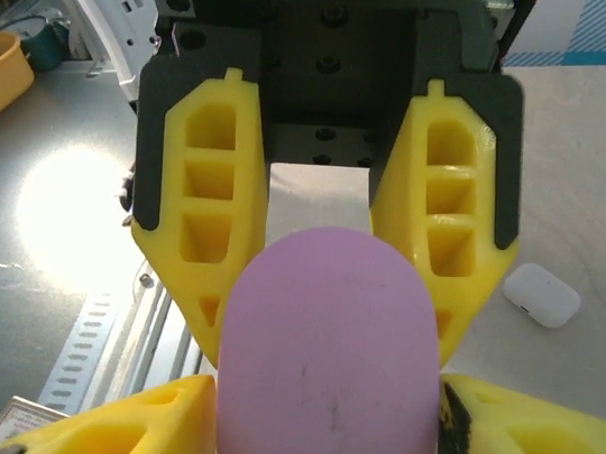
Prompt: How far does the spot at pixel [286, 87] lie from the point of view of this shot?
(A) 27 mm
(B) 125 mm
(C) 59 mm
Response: (B) 125 mm

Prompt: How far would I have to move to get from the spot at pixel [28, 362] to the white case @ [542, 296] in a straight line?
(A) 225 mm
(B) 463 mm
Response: (B) 463 mm

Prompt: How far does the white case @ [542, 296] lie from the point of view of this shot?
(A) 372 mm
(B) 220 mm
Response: (A) 372 mm

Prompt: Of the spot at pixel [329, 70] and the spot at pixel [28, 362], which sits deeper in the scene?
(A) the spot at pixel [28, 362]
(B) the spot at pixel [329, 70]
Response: (A) the spot at pixel [28, 362]

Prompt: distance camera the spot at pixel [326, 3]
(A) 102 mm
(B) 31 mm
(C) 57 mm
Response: (A) 102 mm

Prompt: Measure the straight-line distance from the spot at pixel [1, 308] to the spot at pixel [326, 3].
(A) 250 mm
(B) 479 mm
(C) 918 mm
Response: (B) 479 mm

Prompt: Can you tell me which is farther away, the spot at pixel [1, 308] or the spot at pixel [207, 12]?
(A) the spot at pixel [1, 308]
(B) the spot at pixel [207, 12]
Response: (A) the spot at pixel [1, 308]

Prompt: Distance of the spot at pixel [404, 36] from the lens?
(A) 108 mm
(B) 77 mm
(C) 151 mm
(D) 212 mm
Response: (A) 108 mm

